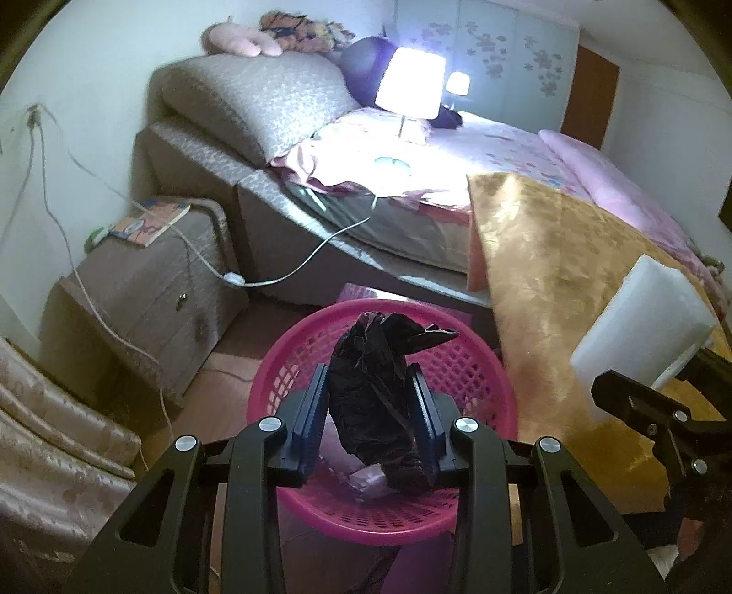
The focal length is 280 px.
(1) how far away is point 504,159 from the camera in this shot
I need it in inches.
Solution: 36.3 inches
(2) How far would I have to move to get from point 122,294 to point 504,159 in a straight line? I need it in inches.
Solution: 51.3 inches
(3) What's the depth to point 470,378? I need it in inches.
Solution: 9.5 inches
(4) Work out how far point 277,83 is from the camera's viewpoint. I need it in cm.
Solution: 70.3 centimetres
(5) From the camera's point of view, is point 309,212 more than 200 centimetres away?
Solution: Nope
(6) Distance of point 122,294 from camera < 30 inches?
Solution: Yep
